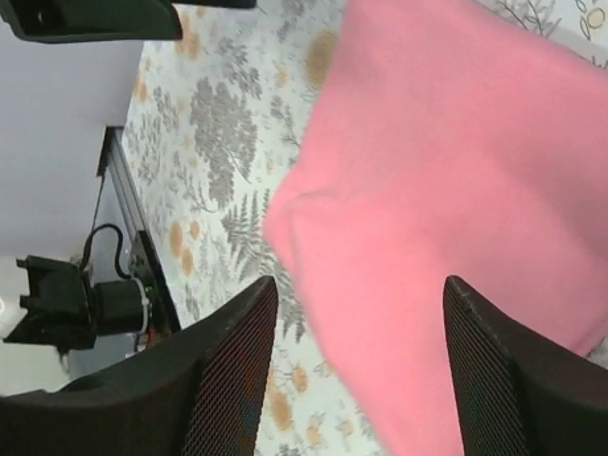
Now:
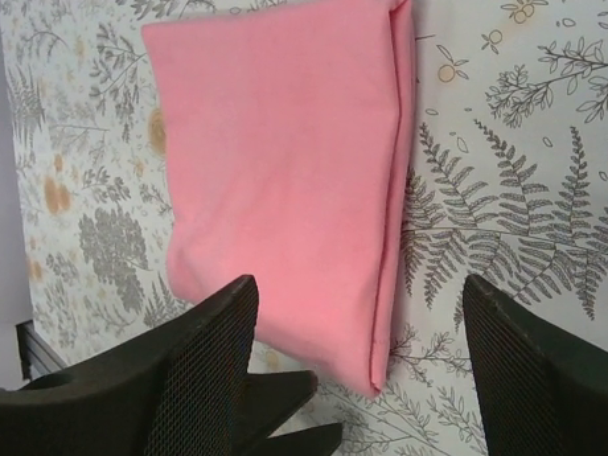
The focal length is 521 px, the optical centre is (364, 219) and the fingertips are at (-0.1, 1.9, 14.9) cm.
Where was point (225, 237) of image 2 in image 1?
[341, 243]
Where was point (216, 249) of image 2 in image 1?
[325, 246]
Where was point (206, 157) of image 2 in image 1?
[361, 142]
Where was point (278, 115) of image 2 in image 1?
[473, 169]
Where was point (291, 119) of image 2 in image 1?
[487, 187]
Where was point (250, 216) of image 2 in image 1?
[382, 249]
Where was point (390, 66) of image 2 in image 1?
out of view
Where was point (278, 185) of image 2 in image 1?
[433, 244]
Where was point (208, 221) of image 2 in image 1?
[330, 209]
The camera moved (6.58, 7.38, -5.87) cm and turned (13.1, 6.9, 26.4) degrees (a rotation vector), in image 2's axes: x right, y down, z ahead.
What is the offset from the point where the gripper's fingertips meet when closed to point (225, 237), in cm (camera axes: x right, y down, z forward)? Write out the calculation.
Match in image 1: (341, 243)
Lens distortion: small
Without the rotation = (341, 243) rotated by (-13.1, -6.9, -26.4) degrees = (319, 386)
Parallax in y = 386 - 237 = 149 px
Pixels from centre = 386 - 219 = 167 px
Depth = (focal length × move down - pixels from centre × move ahead) / parallax = (521 × 7.38 - 167 × (-5.87)) / 149 = (3844.98 - (-980.29)) / 149 = 4825.27 / 149 = 32.4 cm
Right of the camera = (x - centre x) × depth / focal length = (225 - 364) × 32.4 / 521 = -8.6 cm
Down from the camera = (y - centre y) × depth / focal length = (237 - 219) × 32.4 / 521 = 1.1 cm
Offset = (right, down, depth) - fingertips = (-8.6, 1.1, 32.4) - (-0.1, 1.9, 14.9) = (-8.5, -0.8, 17.5) cm
If I closed now, would that point be between the fingertips? no
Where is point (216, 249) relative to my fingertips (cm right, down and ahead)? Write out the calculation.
Match in image 1: (325, 246)
Lens distortion: small
Without the rotation = (325, 246) rotated by (-13.1, -6.9, -26.4) degrees = (305, 397)
Parallax in y = 397 - 249 = 148 px
Pixels from centre = 397 - 219 = 178 px
Depth = (focal length × move down - pixels from centre × move ahead) / parallax = (521 × 7.38 - 178 × (-5.87)) / 148 = (3844.98 - (-1044.86)) / 148 = 4889.84 / 148 = 33.0 cm
Right of the camera = (x - centre x) × depth / focal length = (216 - 364) × 33.0 / 521 = -9.4 cm
Down from the camera = (y - centre y) × depth / focal length = (249 - 219) × 33.0 / 521 = 1.9 cm
Offset = (right, down, depth) - fingertips = (-9.4, 1.9, 33.0) - (-0.1, 1.9, 14.9) = (-9.3, 0.0, 18.1) cm
If I closed now, would that point be between the fingertips? no
